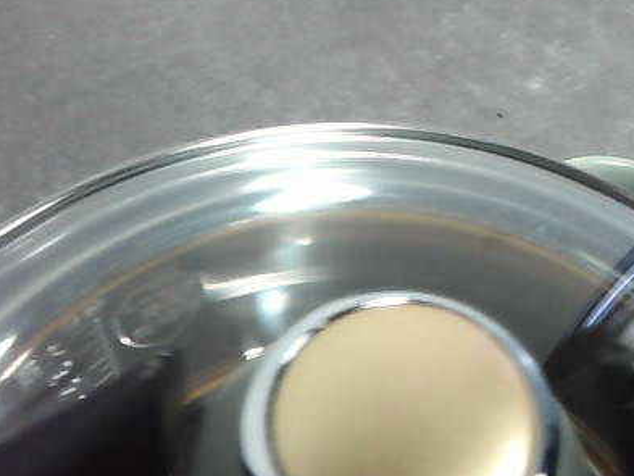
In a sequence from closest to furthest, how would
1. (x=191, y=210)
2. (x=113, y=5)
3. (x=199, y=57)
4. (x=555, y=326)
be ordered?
(x=555, y=326), (x=191, y=210), (x=199, y=57), (x=113, y=5)

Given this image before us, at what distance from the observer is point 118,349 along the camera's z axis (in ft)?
0.643

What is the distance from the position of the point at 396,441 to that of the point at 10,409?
109mm

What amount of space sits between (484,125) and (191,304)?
0.901ft

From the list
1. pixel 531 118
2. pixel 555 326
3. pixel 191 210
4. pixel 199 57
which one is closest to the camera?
pixel 555 326

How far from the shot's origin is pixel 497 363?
11.7cm

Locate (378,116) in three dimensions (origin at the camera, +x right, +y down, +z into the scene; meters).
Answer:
(0.036, -0.072, 0.431)

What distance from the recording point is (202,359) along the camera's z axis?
0.646ft

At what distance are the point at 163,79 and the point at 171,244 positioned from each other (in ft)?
0.893

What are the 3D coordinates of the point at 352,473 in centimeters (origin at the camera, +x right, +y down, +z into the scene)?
(0.5, 3.4, 10.7)

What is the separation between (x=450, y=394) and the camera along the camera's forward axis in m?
0.114

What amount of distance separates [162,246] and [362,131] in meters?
0.065

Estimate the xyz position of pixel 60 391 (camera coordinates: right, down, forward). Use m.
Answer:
(-0.062, 0.037, 0.189)

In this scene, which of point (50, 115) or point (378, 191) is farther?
point (50, 115)

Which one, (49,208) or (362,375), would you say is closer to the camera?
(362,375)

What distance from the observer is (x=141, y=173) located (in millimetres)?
208

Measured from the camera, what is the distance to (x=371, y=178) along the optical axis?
202 mm

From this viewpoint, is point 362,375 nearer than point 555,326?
Yes

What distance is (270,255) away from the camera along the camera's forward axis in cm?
20.0

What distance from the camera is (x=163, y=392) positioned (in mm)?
124

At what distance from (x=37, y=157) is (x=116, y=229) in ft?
0.768

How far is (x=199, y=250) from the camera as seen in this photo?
0.204 m

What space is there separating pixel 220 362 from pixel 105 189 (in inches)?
2.26
